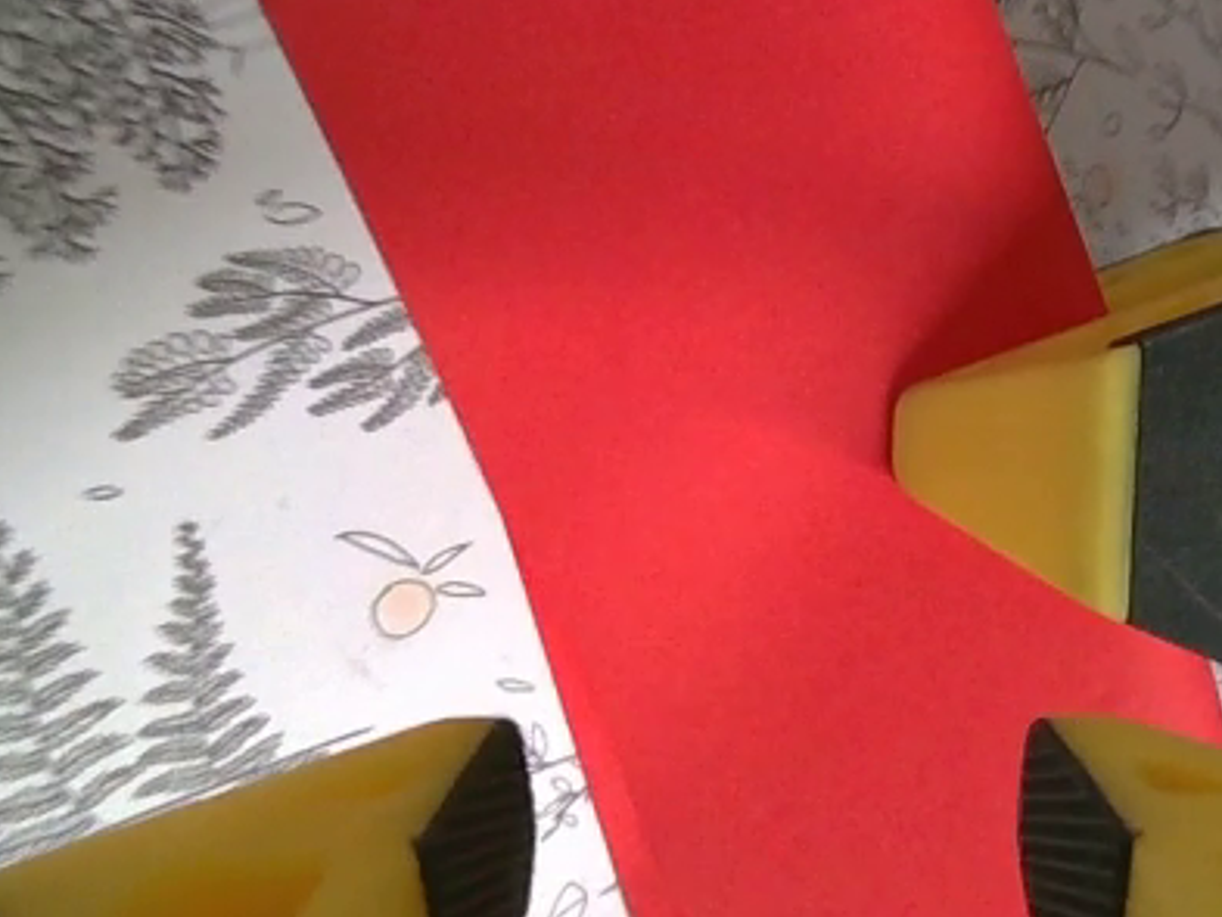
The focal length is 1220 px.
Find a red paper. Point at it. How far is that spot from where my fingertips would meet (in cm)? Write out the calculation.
Where the fingertips would meet: at (777, 771), depth ≈ 9.4 cm
Red paper: at (635, 17), depth ≈ 16.0 cm
Ahead = object depth − fingertip depth = 16.0 − 9.4 = 6.6 cm
Right of the fingertips ≈ -1.7 cm
Down from the fingertips ≈ -7.6 cm
Straight-line distance = √(ahead² + right² + down²) = √(6.6² + (-1.7)² + (-7.6)²) = 10.2 cm
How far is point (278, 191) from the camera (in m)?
0.15
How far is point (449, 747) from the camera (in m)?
0.08
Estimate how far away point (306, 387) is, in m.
0.15
